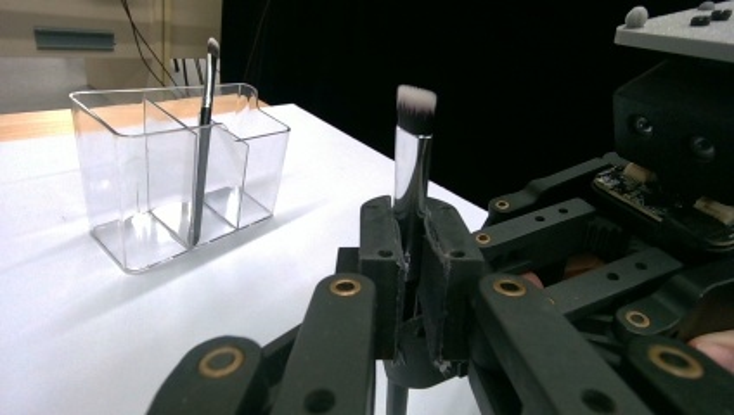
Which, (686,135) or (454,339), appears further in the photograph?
(686,135)

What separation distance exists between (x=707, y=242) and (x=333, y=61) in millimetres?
1189

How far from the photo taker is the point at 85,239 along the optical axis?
10.12 inches

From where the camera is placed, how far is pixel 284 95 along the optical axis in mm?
1334

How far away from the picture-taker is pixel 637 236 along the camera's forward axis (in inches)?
5.09

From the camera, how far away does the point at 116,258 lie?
245 mm

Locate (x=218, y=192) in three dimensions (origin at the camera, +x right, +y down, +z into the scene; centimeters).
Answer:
(-10.4, -0.9, 26.6)

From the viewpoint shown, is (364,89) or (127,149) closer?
(127,149)

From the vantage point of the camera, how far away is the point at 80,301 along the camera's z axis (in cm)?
21.8

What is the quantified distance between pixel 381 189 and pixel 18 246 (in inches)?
12.50

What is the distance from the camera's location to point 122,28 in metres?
1.242

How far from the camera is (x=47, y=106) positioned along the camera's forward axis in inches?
57.63

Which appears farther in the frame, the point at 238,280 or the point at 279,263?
the point at 279,263

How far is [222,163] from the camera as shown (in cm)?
25.3

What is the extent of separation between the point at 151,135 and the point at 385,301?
0.602 ft

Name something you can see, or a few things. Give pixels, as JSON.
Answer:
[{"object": "upright brush", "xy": [412, 165]}]

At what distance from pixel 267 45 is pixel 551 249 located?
4.429 feet

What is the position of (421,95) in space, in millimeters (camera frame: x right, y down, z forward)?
(12, -23, 78)
